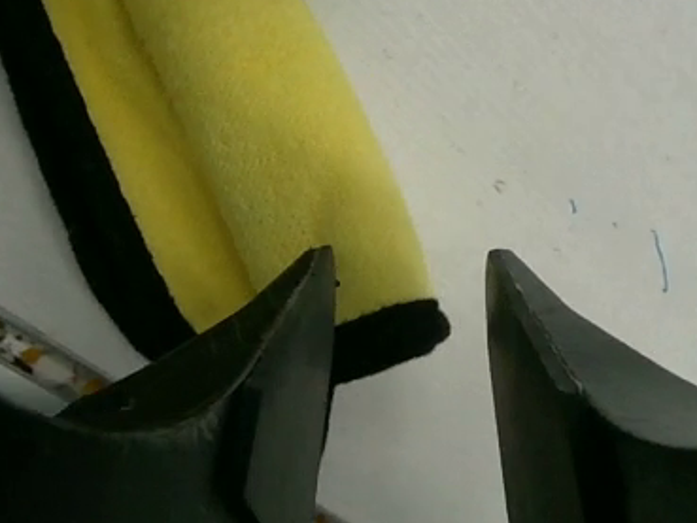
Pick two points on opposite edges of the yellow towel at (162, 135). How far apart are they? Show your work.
True size ≈ 8.3 cm
Edge pixels: (48, 184), (339, 62)
Apparent size = √((339 − 48)² + (184 − 62)²) = 316 px
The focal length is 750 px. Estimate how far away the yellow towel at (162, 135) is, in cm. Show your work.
Depth = focal length × true size / apparent size = 750 × 8.3 / 316 = 19.7 cm
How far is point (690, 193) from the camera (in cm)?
28.8
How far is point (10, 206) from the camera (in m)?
0.190
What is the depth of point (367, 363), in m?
0.172
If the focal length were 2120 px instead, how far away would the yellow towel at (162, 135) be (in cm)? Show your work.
Depth = focal length × true size / apparent size = 2120 × 8.3 / 316 = 55.7 cm
